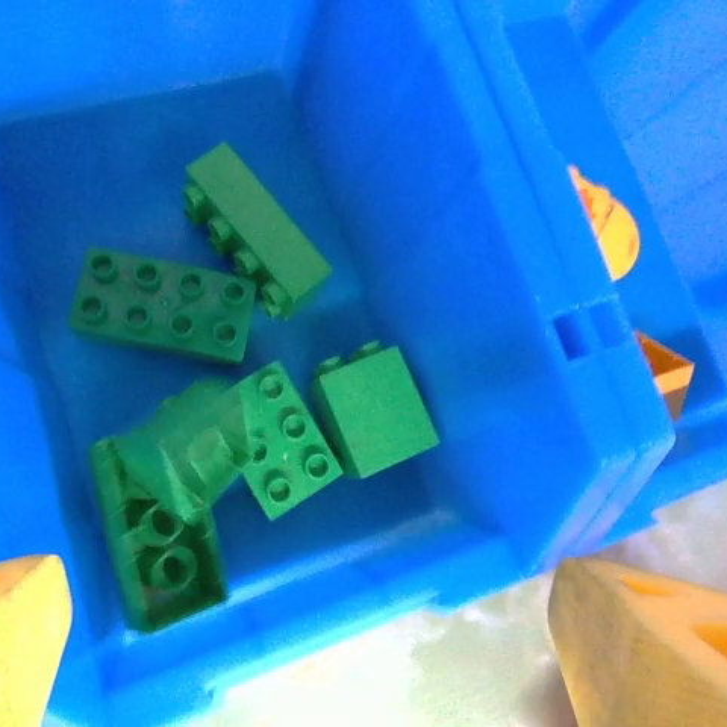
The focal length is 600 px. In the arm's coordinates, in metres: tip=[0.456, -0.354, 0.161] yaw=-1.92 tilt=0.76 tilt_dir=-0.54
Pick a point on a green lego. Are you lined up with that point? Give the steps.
Green lego: pixel (252, 230)
Going straight down, the gripper lands at: (245, 523)
Error right in the picture ≈ -0.004 m
Error up in the picture ≈ 0.104 m
Picture right, in the arm's axes = (cos(yaw), sin(yaw)) = (cos(-1.92), sin(-1.92)) = (-0.342, -0.940)
Picture up, in the arm's axes = (-sin(yaw), cos(yaw)) = (0.940, -0.342)
Move = error right × picture right + error up × picture up = -0.004 × (-0.342, -0.940) + 0.104 × (0.940, -0.342) = (0.099, -0.032) m
Target = tip + move = (0.456, -0.354) + (0.099, -0.032) = (0.555, -0.386) m
Distance to move = √(0.099² + (-0.032)²) = 0.104 m
Lined up (within 0.02 m)? 0.104 ≥ 0.02, so no
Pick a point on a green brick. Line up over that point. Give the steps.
Green brick: pixel (141, 302)
Going straight down, the gripper lands at: (245, 523)
Error right in the picture ≈ -0.042 m
Error up in the picture ≈ 0.077 m
Picture right, in the arm's axes = (cos(yaw), sin(yaw)) = (cos(-1.92), sin(-1.92)) = (-0.342, -0.940)
Picture up, in the arm's axes = (-sin(yaw), cos(yaw)) = (0.940, -0.342)
Move = error right × picture right + error up × picture up = -0.042 × (-0.342, -0.940) + 0.077 × (0.940, -0.342) = (0.087, 0.013) m
Target = tip + move = (0.456, -0.354) + (0.087, 0.013) = (0.543, -0.341) m
Distance to move = √(0.087² + 0.013²) = 0.088 m
Lined up before the move (within 0.02 m)? 0.088 ≥ 0.02, so no
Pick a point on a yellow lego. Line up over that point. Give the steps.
Yellow lego: pixel (612, 223)
Going straight down, the gripper lands at: (245, 523)
Error right in the picture ≈ 0.142 m
Error up in the picture ≈ 0.120 m
Picture right, in the arm's axes = (cos(yaw), sin(yaw)) = (cos(-1.92), sin(-1.92)) = (-0.342, -0.940)
Picture up, in the arm's axes = (-sin(yaw), cos(yaw)) = (0.940, -0.342)
Move = error right × picture right + error up × picture up = 0.142 × (-0.342, -0.940) + 0.120 × (0.940, -0.342) = (0.064, -0.175) m
Target = tip + move = (0.456, -0.354) + (0.064, -0.175) = (0.520, -0.529) m
Distance to move = √(0.064² + (-0.175)²) = 0.186 m
Lined up before the move (within 0.02 m)? 0.186 ≥ 0.02, so no
